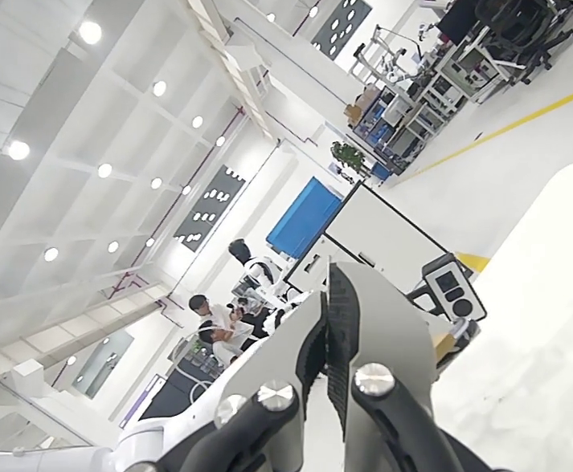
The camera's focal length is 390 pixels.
the surface at (108,207) distance to camera: 5.5 m
camera-nearest of the surface at (272,169) and the surface at (305,56): The surface at (305,56)
the surface at (509,421) z-depth: 0.3 m
the surface at (112,83)-to-surface at (384,118) depth gap: 1.7 m
the surface at (82,189) camera distance: 4.8 m
distance the surface at (272,169) to the surface at (112,83): 2.9 m
point-to-point distance the surface at (305,56)–the surface at (509,421): 5.7 m
point-to-point distance the surface at (384,118)–the surface at (108,207): 4.1 m
